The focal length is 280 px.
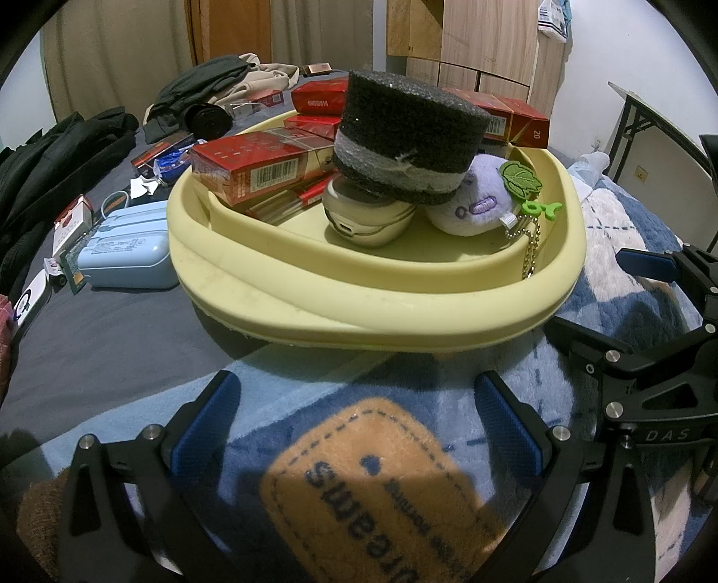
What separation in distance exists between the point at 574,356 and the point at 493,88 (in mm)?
1800

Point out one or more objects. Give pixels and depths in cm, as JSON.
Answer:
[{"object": "pale purple plush keychain", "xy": [476, 209], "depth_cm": 12.1}, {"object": "dark foam cylinder", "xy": [411, 135], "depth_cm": 8.3}, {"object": "light blue case", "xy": [128, 263], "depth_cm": 12.5}, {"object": "yellow basin", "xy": [314, 310], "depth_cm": 8.1}, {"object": "cream round case", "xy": [366, 218], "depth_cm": 11.7}]

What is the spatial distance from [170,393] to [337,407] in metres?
0.074

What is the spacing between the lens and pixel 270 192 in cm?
14.7

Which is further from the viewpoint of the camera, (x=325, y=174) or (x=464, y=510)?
(x=325, y=174)

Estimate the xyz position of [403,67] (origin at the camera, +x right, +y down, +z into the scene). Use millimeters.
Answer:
(398, -1731, 1546)

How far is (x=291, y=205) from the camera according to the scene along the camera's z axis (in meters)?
0.161

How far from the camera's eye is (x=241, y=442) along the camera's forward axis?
0.089m

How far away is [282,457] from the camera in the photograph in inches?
3.36

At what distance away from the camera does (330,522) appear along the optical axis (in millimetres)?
71

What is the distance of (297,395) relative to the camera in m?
0.100

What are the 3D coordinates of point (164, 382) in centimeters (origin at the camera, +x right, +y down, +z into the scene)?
(-8.7, 4.0, 10.4)

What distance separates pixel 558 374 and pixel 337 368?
105 mm

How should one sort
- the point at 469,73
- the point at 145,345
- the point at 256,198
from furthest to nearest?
the point at 469,73
the point at 256,198
the point at 145,345

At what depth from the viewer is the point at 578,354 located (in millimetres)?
93

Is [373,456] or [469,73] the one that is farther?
[469,73]

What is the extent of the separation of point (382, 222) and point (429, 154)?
3.9 centimetres

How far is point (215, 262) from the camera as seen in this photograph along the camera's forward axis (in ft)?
0.310
